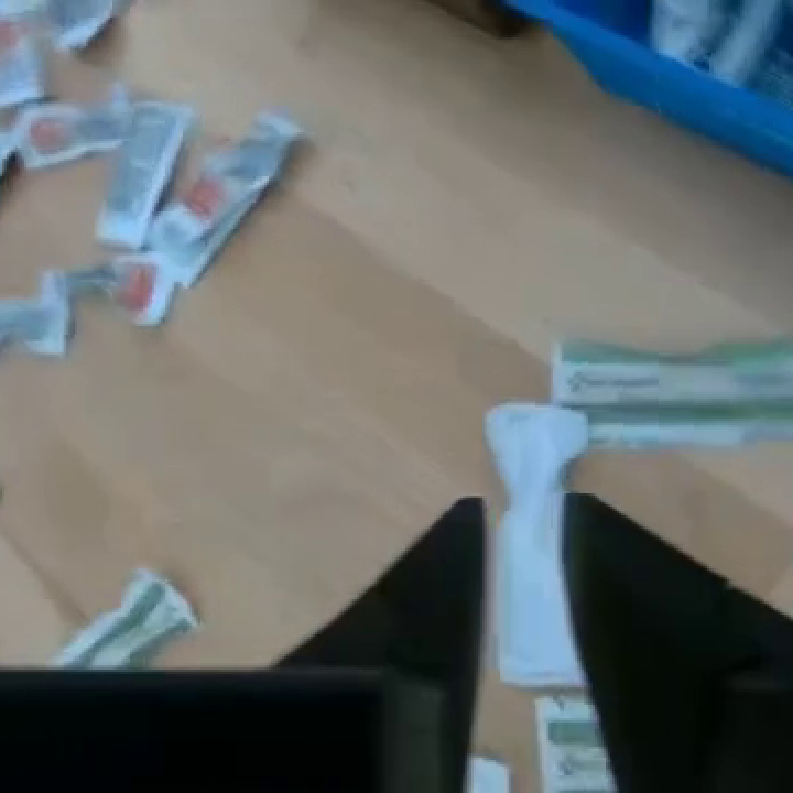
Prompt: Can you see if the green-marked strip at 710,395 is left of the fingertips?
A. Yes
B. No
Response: B

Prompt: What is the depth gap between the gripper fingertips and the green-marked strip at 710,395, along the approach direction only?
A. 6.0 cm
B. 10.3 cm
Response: B

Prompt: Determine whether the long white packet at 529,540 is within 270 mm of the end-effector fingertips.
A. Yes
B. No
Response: A

